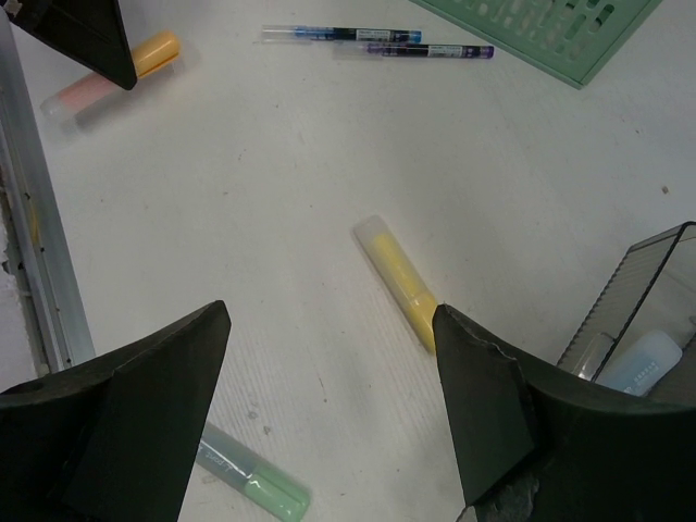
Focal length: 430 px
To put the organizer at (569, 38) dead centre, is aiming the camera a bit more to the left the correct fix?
no

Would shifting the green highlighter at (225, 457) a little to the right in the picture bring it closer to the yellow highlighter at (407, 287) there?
yes

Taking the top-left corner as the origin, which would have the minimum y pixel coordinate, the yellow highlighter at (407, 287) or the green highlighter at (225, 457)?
the yellow highlighter

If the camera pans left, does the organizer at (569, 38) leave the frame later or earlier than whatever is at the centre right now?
earlier

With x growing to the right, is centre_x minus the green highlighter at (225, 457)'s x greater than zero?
yes

